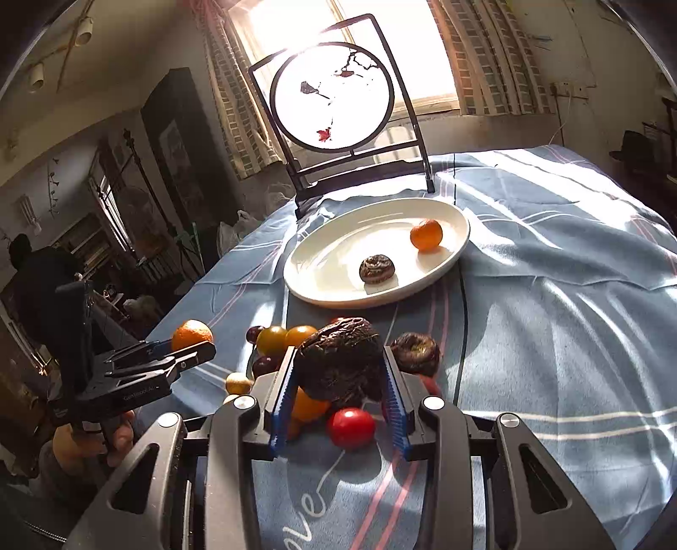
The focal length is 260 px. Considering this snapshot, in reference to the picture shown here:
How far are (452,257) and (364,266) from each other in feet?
0.340

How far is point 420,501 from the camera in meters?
0.107

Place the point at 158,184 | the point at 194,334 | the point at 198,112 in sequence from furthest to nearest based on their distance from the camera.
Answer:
the point at 158,184 → the point at 198,112 → the point at 194,334

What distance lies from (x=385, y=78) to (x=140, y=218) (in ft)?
8.617

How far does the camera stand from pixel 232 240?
1.342 metres

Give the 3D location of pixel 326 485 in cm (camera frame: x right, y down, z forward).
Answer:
(-0.9, 12.7, 13.3)

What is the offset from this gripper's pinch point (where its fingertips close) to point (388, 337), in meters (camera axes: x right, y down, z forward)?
(0.044, 0.010, 0.110)

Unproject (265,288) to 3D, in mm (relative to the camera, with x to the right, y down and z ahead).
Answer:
(-119, 0, 408)

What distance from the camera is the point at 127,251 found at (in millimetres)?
2713

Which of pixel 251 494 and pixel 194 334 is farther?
pixel 194 334

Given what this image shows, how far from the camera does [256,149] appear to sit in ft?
3.926

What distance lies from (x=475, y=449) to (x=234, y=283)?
1.567ft

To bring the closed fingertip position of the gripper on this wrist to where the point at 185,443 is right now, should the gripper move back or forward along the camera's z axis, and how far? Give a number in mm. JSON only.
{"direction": "back", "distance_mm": 68}

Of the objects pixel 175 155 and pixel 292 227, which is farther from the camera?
pixel 175 155

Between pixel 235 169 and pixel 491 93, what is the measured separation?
128.4 cm

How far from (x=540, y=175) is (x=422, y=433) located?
0.601 meters

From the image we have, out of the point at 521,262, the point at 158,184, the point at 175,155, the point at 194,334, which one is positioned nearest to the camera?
the point at 194,334

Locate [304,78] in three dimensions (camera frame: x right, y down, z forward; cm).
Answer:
(-8.7, -50.3, 47.2)

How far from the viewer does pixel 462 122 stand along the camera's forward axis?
2.986ft

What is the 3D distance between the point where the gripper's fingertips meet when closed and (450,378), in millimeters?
101

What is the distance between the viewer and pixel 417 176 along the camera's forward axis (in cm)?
62.6

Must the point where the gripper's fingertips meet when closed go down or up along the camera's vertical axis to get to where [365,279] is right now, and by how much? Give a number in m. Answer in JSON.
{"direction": "up", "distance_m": 0.047}

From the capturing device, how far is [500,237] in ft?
0.950

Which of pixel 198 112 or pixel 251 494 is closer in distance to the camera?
pixel 251 494

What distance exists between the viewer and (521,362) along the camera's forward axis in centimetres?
15.9

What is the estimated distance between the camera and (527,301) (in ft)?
0.653

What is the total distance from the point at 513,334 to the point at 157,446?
237 mm
